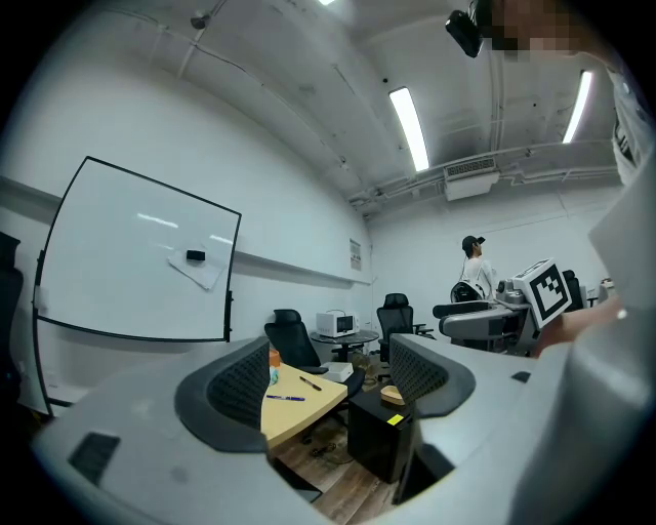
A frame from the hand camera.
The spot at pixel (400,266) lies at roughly 291 centimetres from the camera.
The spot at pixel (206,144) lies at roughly 89 centimetres from the camera.
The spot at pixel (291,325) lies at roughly 145 centimetres from the camera.
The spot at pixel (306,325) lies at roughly 175 centimetres from the camera.
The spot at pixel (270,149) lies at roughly 148 centimetres from the camera.
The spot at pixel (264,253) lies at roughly 131 centimetres from the camera.
